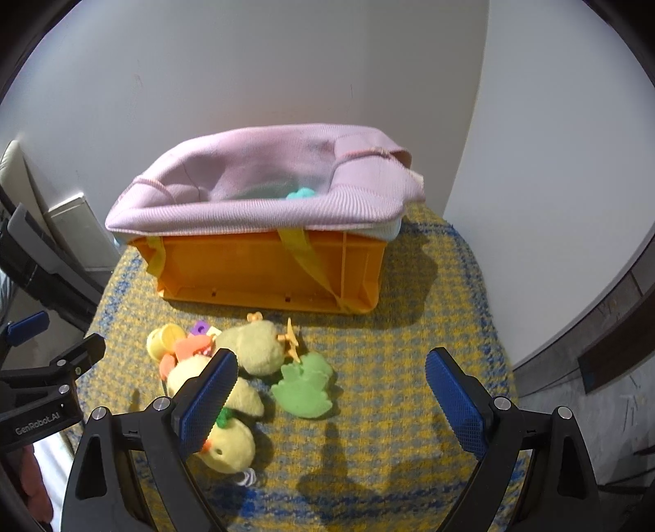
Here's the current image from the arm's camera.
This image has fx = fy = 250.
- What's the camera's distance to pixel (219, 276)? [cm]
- The camera is 25.6 centimeters from pixel (219, 276).
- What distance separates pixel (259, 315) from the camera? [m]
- Somewhere near 0.250 meters.
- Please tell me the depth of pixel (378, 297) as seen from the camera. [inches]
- I'd estimate 10.8 inches.
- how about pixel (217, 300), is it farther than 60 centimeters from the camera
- no
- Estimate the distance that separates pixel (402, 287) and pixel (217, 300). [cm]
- That's roughly 21.5 centimeters.
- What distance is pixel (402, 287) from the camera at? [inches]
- 11.2 inches.
